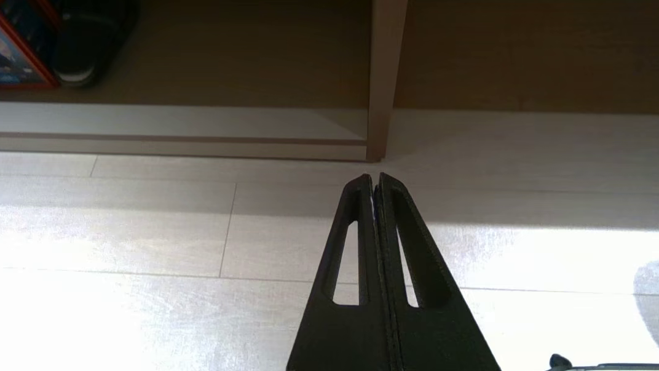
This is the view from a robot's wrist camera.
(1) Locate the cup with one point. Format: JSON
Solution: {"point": null}
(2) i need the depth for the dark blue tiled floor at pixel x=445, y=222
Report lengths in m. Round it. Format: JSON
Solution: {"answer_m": null}
(3) Quick one: depth of the floor at pixel x=129, y=235? Report lengths in m. Round it. Format: JSON
Solution: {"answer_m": 0.77}
(4) I need the actual distance from the surface at x=610, y=314 to the surface at x=645, y=237, not the on-screen one. Report lengths in m. Round it. Format: JSON
Solution: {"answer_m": 0.17}
